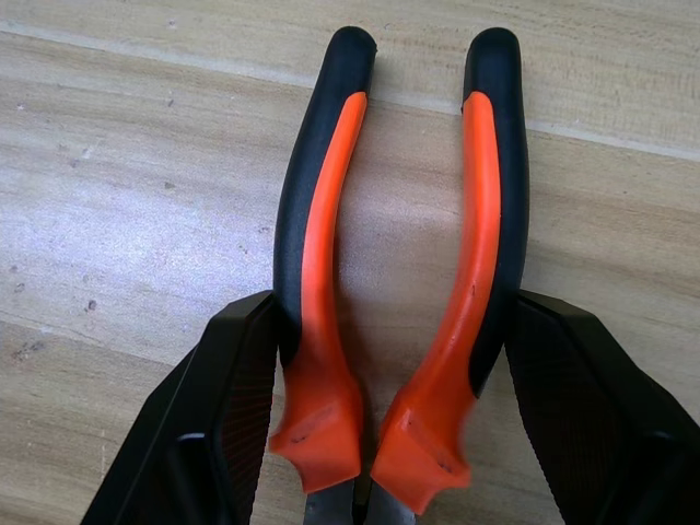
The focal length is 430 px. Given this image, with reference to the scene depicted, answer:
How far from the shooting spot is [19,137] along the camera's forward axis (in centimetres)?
11.8

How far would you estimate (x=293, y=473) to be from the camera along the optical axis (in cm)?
10.0

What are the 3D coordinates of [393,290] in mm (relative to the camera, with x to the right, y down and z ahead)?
(12, 7, 105)

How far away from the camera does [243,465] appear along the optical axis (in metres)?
0.069

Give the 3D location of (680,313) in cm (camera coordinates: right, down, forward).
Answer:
(8.3, 1.3, 10.5)

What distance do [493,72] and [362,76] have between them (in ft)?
0.099

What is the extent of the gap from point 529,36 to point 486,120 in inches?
1.61

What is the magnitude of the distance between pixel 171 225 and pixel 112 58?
5.3 cm

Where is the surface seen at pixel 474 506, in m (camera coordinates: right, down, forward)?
(0.030, 0.057, 0.098)

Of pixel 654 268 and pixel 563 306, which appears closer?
pixel 563 306

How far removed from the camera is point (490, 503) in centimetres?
9.8

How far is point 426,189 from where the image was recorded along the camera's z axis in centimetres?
10.9

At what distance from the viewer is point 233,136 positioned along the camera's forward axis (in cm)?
11.5

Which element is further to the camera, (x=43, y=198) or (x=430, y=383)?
(x=43, y=198)

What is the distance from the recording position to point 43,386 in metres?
0.109

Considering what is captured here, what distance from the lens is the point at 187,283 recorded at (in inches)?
4.35

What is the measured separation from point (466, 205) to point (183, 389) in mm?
70

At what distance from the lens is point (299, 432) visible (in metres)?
0.089

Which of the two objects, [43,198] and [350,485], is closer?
[350,485]

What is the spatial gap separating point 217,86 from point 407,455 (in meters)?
0.104
